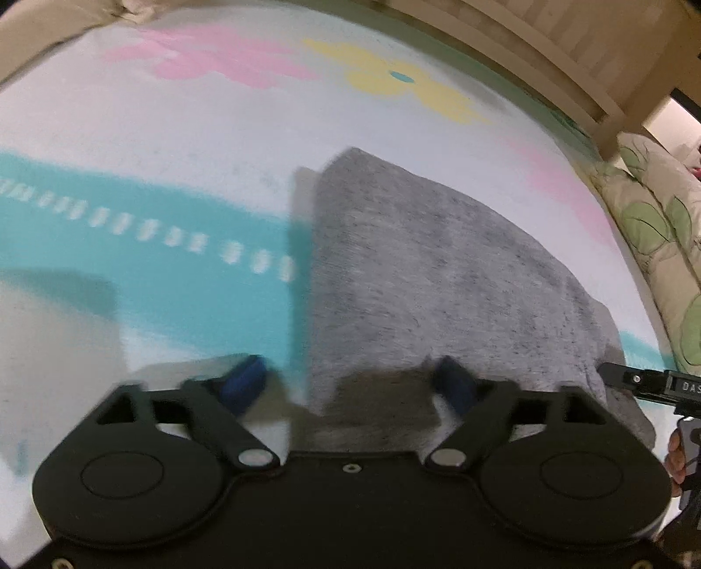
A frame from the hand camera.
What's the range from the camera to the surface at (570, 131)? 93.9 cm
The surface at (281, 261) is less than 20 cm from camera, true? yes
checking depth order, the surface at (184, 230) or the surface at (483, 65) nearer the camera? the surface at (184, 230)
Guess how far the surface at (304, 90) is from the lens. 29.7 cm
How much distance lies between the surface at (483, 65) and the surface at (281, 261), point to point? 114.5 cm
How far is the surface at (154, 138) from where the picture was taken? 18.2 cm
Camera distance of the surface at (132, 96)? 19.7 cm
